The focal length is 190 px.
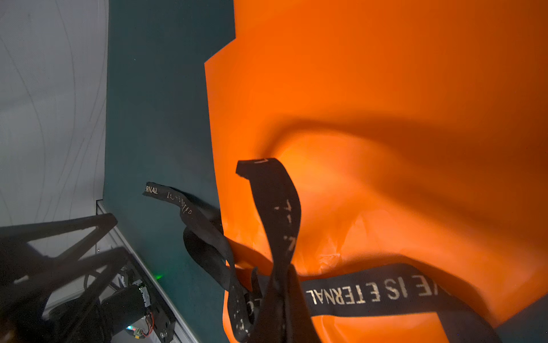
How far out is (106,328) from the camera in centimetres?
31.6

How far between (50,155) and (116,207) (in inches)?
6.70

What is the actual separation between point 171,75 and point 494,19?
1.149 feet

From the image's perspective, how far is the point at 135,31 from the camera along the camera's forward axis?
0.362m

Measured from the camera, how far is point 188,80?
274 mm

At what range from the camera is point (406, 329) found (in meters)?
0.143

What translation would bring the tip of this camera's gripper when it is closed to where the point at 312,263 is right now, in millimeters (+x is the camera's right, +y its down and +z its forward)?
(34, 36, 89)

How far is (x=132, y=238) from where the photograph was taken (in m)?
0.435

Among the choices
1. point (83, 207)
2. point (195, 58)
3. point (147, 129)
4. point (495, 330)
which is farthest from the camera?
point (83, 207)

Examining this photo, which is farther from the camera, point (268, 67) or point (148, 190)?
point (148, 190)

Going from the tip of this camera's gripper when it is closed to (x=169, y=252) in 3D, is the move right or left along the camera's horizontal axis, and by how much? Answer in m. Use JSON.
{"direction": "left", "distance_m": 0.194}

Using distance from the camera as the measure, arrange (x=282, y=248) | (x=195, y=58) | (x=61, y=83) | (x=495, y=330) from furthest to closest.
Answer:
(x=61, y=83) > (x=195, y=58) > (x=495, y=330) > (x=282, y=248)

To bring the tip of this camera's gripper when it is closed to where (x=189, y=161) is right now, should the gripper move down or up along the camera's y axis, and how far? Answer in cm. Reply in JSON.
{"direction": "up", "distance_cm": 5.9}

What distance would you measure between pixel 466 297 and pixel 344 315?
0.085 metres

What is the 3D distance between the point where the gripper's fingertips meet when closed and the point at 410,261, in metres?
0.109

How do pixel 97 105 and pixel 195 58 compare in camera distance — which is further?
pixel 97 105

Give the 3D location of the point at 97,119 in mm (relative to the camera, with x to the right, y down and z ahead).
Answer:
(-447, -111, 473)

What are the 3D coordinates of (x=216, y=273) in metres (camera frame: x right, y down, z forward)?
(-0.084, 0.135, 0.261)

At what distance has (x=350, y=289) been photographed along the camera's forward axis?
156mm

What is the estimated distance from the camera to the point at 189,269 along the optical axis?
314mm

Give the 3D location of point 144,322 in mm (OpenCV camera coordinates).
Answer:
(-275, 299, 394)

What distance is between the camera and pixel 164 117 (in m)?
0.321

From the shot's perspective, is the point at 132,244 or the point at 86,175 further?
the point at 86,175

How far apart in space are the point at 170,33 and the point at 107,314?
1.459 feet

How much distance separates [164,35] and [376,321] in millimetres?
432

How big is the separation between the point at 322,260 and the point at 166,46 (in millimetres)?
360

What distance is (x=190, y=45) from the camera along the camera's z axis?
267 mm
